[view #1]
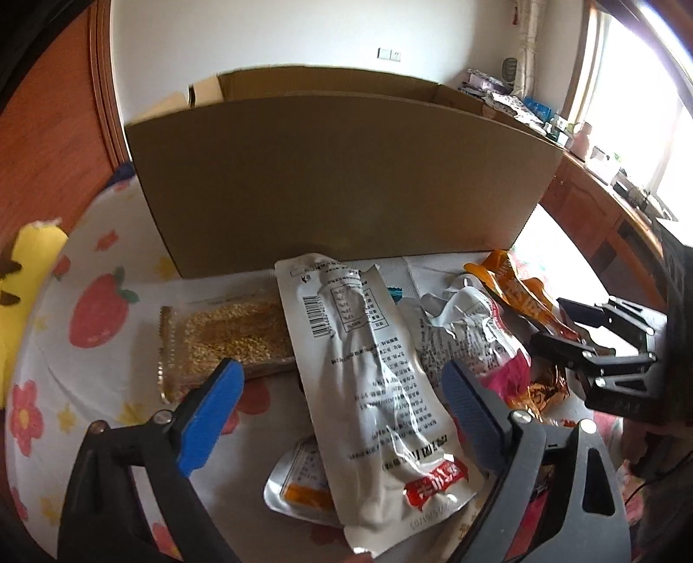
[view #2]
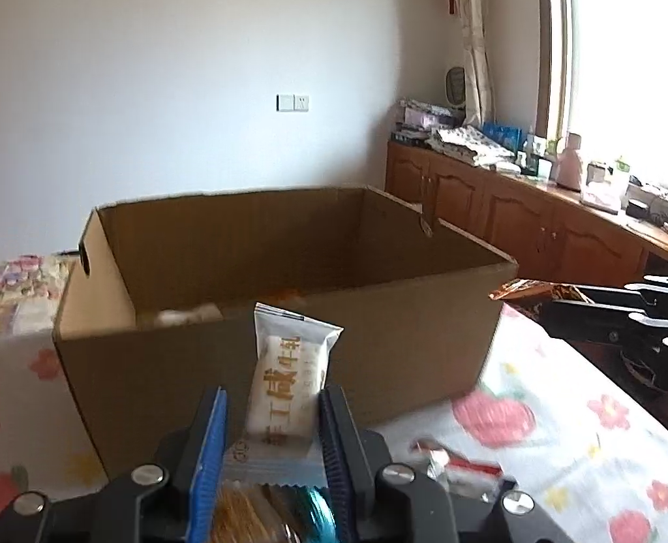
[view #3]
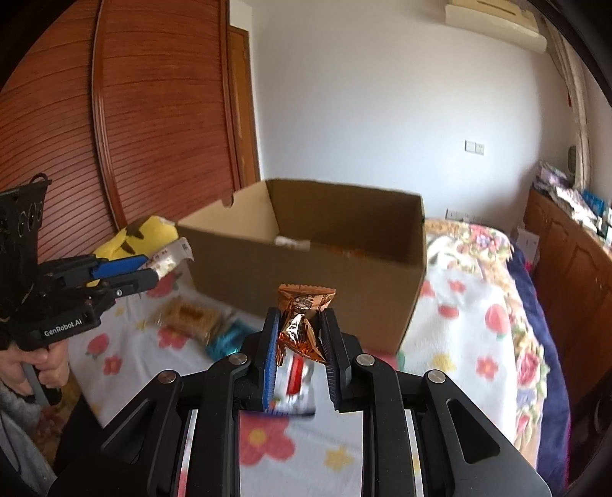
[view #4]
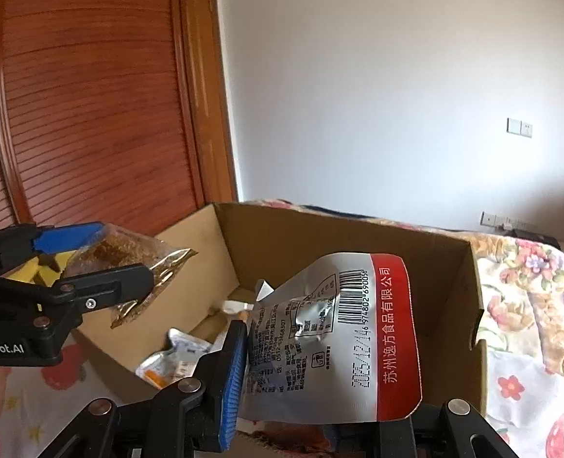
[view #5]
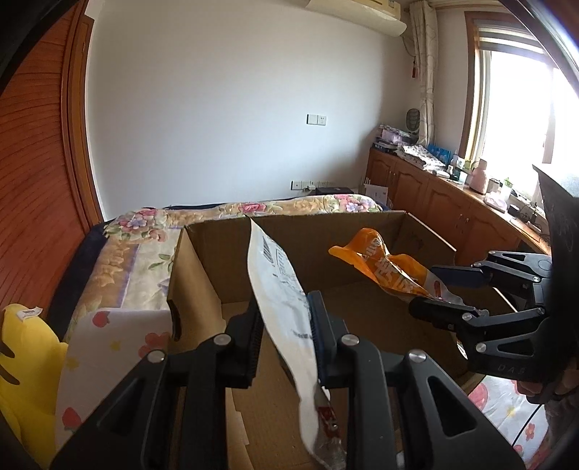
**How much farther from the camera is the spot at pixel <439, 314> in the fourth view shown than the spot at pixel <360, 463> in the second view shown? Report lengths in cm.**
20.3 centimeters

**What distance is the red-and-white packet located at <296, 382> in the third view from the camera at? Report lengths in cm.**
19.6 centimeters

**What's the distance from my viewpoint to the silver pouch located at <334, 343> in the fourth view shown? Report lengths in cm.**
7.7 centimeters

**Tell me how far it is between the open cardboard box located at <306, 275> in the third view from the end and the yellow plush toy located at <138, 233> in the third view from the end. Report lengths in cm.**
67.8 centimeters

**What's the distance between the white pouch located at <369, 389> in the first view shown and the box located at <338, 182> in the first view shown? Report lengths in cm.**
11.0 centimeters

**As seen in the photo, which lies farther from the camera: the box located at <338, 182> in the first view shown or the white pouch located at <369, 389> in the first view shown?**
the box

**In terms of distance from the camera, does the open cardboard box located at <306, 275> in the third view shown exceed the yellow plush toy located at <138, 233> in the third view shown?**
nope

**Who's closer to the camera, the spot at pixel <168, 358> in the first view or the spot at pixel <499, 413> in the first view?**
the spot at pixel <499, 413> in the first view

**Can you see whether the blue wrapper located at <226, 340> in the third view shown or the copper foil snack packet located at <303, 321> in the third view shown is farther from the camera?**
the blue wrapper

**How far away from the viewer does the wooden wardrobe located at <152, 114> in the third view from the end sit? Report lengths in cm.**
66.6 centimeters

